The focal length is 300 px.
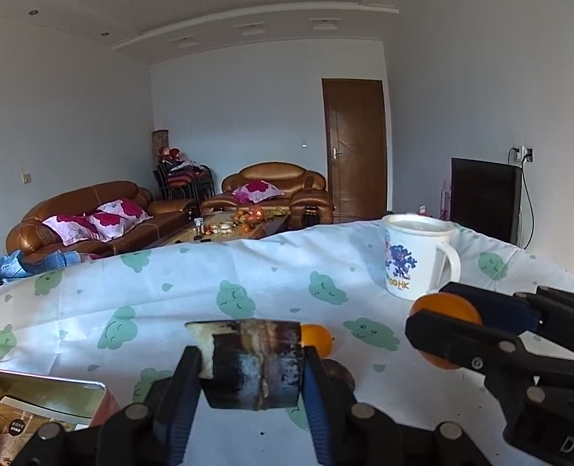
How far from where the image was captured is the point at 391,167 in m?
4.188

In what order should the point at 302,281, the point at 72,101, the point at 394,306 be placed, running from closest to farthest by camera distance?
the point at 394,306 → the point at 302,281 → the point at 72,101

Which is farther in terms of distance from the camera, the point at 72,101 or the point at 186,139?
the point at 186,139

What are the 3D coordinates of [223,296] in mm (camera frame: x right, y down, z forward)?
(-79, 79, 364)

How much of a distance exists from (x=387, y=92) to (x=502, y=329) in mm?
4580

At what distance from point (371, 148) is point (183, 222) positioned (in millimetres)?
2792

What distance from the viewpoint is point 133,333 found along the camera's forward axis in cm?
28.5

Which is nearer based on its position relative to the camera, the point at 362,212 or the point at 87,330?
the point at 87,330

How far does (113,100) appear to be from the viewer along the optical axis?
322.0cm

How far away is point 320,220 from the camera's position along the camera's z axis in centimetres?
332.8

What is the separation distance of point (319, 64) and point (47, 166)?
3.711 m

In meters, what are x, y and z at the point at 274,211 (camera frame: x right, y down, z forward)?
(-0.103, -0.184, 2.528)

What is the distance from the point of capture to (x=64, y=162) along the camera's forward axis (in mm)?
2453

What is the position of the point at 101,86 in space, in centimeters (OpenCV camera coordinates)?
(-222.4, -197.3, 294.8)

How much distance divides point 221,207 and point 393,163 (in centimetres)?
249.0

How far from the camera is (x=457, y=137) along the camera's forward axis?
2052mm

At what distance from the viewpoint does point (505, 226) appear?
3.973 feet

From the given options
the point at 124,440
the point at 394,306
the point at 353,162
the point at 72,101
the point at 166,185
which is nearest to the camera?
the point at 124,440

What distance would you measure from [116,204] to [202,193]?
1.451 m

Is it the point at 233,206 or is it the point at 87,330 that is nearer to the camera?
the point at 87,330

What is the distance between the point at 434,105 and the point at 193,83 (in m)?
3.381

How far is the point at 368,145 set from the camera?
4157 millimetres

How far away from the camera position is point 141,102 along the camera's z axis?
3854 millimetres
